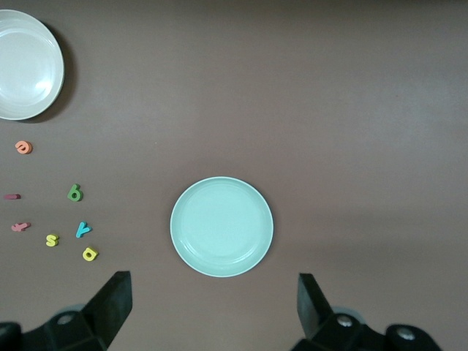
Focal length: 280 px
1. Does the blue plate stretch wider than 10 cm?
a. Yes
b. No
a
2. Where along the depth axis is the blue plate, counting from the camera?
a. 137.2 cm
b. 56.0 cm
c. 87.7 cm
b
